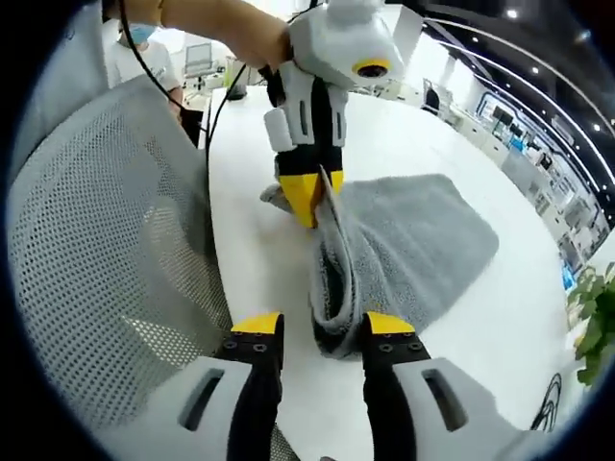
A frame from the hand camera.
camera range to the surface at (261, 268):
17.3 cm
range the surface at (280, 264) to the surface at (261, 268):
1.7 cm
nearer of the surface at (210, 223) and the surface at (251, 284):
the surface at (251, 284)
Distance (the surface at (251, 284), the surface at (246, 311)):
2.4 cm
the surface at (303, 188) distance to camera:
14.5 cm
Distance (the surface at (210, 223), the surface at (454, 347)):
29.7 cm
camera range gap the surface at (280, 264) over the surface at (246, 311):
3.3 cm
